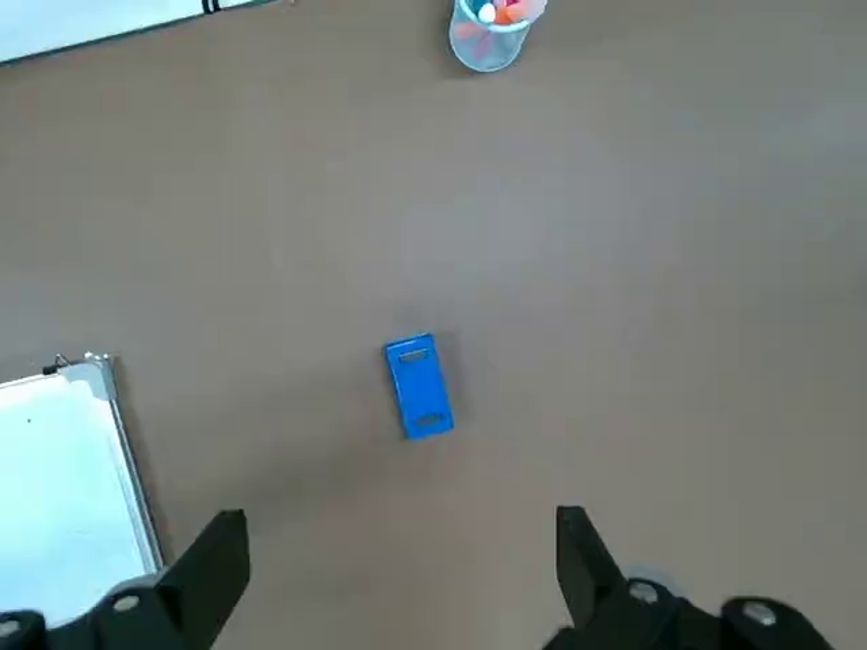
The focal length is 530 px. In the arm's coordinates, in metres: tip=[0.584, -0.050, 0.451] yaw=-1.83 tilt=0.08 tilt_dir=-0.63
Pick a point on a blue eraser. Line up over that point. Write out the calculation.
Blue eraser: at (413, 359)
Going straight down, the gripper lands at: (418, 362)
Gap right in the picture: about -0.004 m
Gap up in the picture: about 0.003 m
Picture right, in the arm's axes = (cos(yaw), sin(yaw)) = (cos(-1.83), sin(-1.83)) = (-0.256, -0.967)
Picture up, in the arm's axes = (-sin(yaw), cos(yaw)) = (0.967, -0.256)
Move = gap right * picture right + gap up * picture up = -0.004 * (-0.256, -0.967) + 0.003 * (0.967, -0.256) = (0.004, 0.003) m
Goal = tip + move = (0.584, -0.050) + (0.004, 0.003) = (0.588, -0.047) m
Distance to move = sqrt(0.004^2 + 0.003^2) = 0.005 m
Already lined up (within 0.02 m)? 0.005 < 0.02, so yes
